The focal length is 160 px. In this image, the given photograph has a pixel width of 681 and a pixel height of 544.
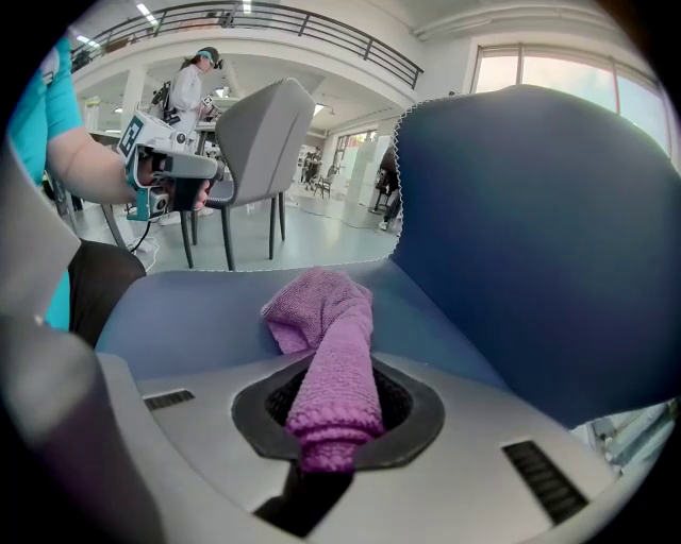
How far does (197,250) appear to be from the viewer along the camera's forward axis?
798 millimetres

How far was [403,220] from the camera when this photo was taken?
237 mm

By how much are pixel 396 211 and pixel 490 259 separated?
7.186ft

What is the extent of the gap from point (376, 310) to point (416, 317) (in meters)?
0.050

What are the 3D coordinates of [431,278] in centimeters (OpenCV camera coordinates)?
(11.8, 1.2, 20.0)

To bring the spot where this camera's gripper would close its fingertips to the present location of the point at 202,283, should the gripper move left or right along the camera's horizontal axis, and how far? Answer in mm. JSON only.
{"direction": "left", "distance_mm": 148}

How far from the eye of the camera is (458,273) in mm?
165

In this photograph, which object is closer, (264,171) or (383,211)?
(264,171)

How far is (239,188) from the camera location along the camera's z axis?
1.303 feet

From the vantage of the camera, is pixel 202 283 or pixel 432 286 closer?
pixel 202 283

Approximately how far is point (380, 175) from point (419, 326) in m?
3.268

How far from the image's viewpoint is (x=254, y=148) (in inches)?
13.81

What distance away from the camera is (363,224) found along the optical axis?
2119 mm

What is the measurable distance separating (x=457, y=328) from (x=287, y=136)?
0.691 meters

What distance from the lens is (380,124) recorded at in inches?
133.16

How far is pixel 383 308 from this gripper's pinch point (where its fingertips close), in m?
0.087

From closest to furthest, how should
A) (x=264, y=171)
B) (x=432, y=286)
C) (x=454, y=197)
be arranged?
(x=454, y=197), (x=432, y=286), (x=264, y=171)

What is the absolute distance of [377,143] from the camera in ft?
10.200

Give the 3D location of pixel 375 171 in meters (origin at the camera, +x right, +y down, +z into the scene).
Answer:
(0.709, -2.249, 3.277)

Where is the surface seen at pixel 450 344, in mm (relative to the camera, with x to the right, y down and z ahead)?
(117, 82, 147)

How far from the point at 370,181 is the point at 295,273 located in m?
3.907

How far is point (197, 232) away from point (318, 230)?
1058 millimetres

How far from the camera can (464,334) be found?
160 mm

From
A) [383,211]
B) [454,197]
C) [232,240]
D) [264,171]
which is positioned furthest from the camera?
[383,211]

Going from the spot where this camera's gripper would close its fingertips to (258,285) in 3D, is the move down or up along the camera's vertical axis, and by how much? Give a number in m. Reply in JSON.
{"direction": "up", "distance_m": 0.036}

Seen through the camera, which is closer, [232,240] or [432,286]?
[432,286]

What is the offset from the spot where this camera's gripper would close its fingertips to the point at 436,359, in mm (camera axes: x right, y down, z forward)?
(98, 35, 25)
